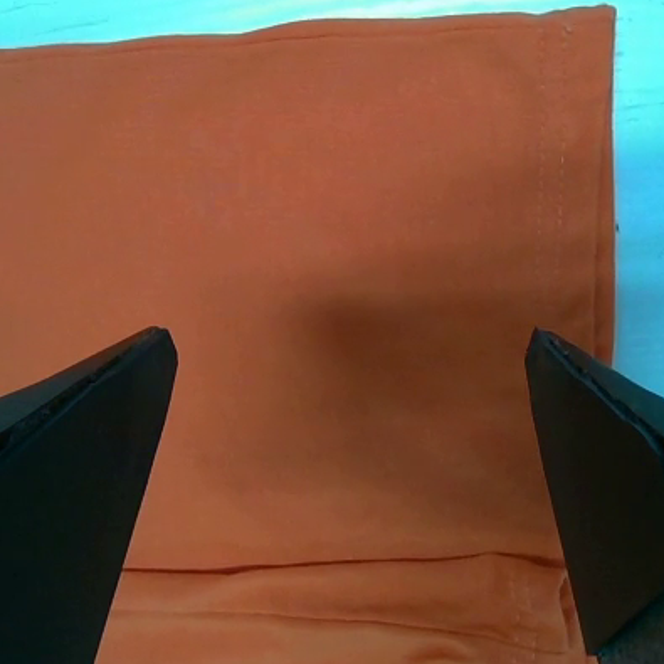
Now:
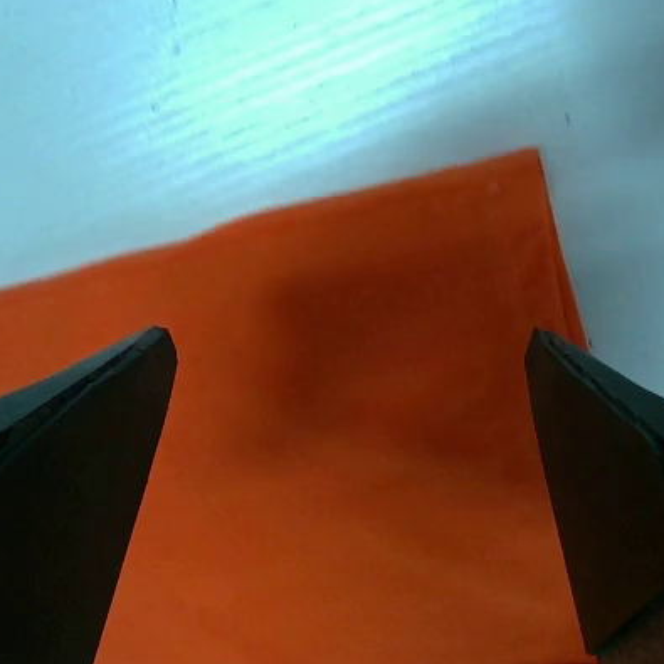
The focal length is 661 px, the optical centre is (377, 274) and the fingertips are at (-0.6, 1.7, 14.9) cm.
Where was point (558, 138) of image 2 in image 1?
[636, 10]
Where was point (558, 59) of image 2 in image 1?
out of view
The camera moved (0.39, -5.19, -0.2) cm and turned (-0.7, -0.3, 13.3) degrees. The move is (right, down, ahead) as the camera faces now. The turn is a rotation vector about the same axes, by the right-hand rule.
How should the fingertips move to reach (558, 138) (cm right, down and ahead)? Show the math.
In image 1: (636, 10)
Lens distortion: small
With the camera's turn undone = (636, 10) rotated by (0.7, 0.3, -13.3) degrees = (572, -53)
Parallax in y = -53 - 138 = -191 px
Pixels from centre = -53 - 274 = -327 px
Depth = (focal length · move down - pixels from centre · move ahead) / parallax = (661 · (-5.19) - (-327) · (-0.2)) / (-191) = (-3430.59 - 65.4) / (-191) = -3495.99 / (-191) = 18.3 cm
Right of the camera = (x - centre x) · depth / focal length = (558 - 377) · 18.3 / 661 = 5.0 cm
Down from the camera = (y - centre y) · depth / focal length = (138 - 274) · 18.3 / 661 = -3.8 cm
Offset = (right, down, depth) - fingertips = (5.0, -3.8, 18.3) - (-0.6, 1.7, 14.9) = (5.6, -5.5, 3.4) cm
Would closing now pinch that exact spot? no
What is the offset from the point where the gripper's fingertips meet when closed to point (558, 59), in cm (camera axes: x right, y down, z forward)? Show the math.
In image 1: out of view, so can't triangulate
Depth by eye ≈ 17.6 cm
Right of the camera = (x - centre x) · depth / focal length = (558 - 377) · 17.6 / 661 = 4.8 cm
Down from the camera = (y - centre y) · depth / focal length = (59 - 274) · 17.6 / 661 = -5.7 cm
Offset = (right, down, depth) - fingertips = (4.8, -5.7, 17.6) - (-0.6, 1.7, 14.9) = (5.4, -7.4, 2.7) cm
Would closing now pinch that exact spot? no
